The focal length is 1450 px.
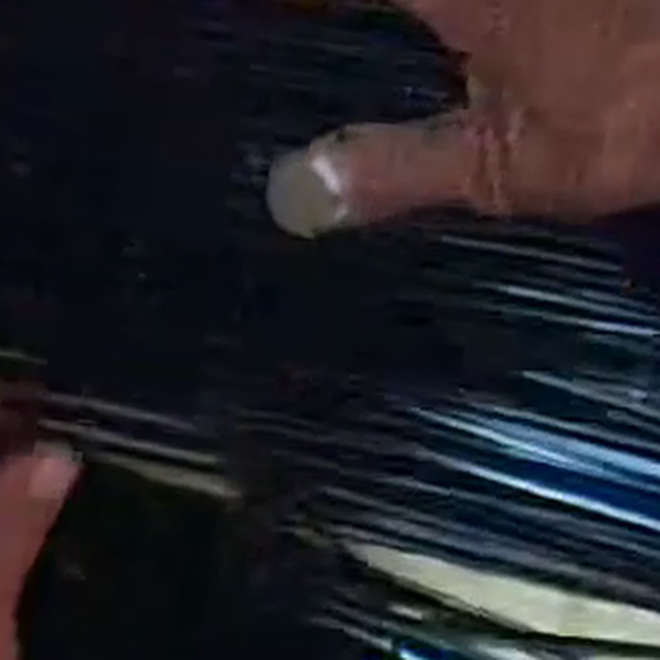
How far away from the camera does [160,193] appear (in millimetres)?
454

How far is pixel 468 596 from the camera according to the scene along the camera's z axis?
44.3 cm

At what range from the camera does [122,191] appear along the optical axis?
45.3 cm

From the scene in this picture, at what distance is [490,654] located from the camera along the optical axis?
0.440 metres

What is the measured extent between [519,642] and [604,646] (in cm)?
2.6

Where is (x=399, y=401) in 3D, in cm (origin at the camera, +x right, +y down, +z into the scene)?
(2.2, 2.3, 45.8)

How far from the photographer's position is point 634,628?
425 millimetres

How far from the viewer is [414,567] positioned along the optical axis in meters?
0.448

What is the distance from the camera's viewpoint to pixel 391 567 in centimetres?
45.0

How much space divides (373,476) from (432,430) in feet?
0.078

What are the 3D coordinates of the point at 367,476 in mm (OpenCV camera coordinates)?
(12, 47, 459)

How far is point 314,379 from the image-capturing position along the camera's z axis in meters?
0.461

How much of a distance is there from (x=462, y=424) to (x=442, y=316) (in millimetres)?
34

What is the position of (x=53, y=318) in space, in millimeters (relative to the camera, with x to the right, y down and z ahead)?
(-86, -3, 457)

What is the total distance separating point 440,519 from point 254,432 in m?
0.066

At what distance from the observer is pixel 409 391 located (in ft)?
1.502

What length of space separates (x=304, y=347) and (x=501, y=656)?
0.375 ft

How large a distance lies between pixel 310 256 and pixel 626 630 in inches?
5.92
